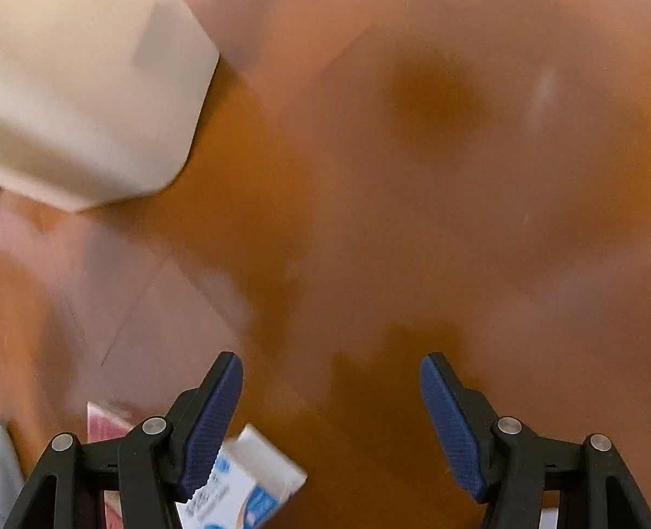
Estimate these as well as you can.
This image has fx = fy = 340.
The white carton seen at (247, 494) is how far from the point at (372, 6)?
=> 40.2 centimeters
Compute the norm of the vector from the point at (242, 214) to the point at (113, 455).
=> 17.9 centimeters
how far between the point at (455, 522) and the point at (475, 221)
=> 17.9 centimeters
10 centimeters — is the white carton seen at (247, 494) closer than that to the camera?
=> no
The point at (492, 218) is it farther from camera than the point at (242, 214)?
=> no
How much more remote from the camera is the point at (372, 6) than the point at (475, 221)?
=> 6.2 centimeters
